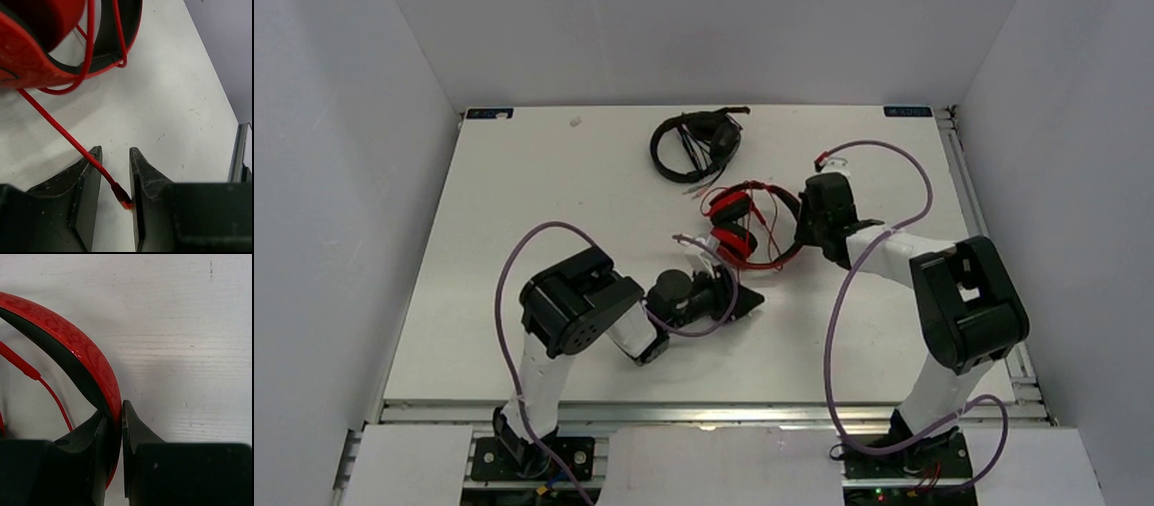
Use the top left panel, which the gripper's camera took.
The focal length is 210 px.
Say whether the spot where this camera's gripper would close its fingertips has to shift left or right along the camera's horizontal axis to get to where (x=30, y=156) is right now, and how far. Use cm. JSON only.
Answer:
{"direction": "left", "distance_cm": 4.8}

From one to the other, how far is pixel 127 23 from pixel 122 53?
2.1cm

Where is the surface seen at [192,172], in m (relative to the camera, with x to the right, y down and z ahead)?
(0.086, 0.060, 0.265)

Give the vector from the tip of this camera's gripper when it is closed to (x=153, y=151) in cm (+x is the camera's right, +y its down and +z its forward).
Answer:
(3.6, 0.8, 6.5)

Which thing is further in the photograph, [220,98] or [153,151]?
[220,98]

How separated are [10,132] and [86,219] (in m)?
0.066

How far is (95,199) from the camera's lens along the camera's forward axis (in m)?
0.116

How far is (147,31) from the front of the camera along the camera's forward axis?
0.280m

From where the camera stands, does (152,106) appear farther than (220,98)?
No

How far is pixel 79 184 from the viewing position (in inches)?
3.18

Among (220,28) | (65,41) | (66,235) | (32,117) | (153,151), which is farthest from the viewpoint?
(220,28)

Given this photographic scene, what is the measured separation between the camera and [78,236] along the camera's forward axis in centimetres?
7.6

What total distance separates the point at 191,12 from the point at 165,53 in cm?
29.9

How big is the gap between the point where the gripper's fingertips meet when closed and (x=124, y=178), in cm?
3.5

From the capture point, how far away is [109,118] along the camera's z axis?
0.178 meters

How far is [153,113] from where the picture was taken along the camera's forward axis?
0.767 ft

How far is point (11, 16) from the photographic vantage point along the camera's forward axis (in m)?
0.054

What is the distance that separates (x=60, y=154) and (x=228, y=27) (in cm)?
53.5

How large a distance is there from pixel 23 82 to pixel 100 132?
3.56 inches

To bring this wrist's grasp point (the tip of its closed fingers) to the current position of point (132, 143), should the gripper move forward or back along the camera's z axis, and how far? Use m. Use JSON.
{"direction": "forward", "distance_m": 0.043}

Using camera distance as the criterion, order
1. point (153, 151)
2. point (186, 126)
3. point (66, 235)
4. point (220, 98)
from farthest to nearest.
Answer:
1. point (220, 98)
2. point (186, 126)
3. point (153, 151)
4. point (66, 235)

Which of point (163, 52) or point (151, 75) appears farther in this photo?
point (163, 52)

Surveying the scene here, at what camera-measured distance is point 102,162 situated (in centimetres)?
15.4

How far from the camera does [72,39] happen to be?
0.561 feet

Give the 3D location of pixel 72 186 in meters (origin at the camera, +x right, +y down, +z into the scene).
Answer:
(-0.020, 0.023, 0.077)

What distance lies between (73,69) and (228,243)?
0.082m

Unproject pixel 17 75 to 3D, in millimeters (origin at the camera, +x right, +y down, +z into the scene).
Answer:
(-40, -19, 75)
